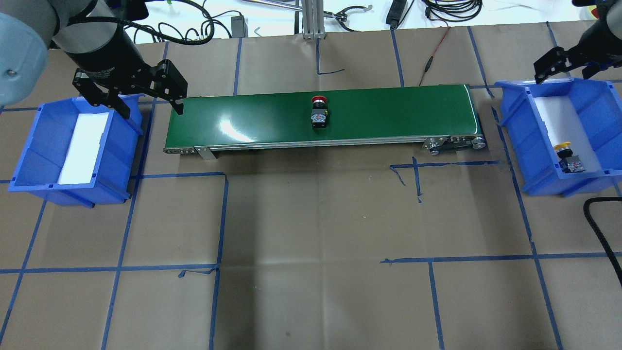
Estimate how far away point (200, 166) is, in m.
0.908
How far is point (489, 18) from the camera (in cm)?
117.3
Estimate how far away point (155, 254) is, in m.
0.812
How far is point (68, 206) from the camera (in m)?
0.877
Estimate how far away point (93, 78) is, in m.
0.445
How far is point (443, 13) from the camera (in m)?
1.193
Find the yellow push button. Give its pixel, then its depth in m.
(569, 164), 0.795 m
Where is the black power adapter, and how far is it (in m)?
(239, 26), 1.209 m
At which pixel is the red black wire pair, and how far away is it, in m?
(429, 61), 1.008 m
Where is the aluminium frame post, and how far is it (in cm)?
(312, 10), 97.4 cm
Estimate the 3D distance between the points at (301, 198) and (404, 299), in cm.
33.4
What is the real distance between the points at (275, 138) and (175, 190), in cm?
29.8
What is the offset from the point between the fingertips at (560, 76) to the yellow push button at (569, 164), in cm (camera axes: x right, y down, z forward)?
11.0, 17.0, 12.0
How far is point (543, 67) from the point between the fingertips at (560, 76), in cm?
9.8
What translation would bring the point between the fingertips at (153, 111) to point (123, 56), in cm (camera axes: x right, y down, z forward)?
2.7, -4.4, -13.9
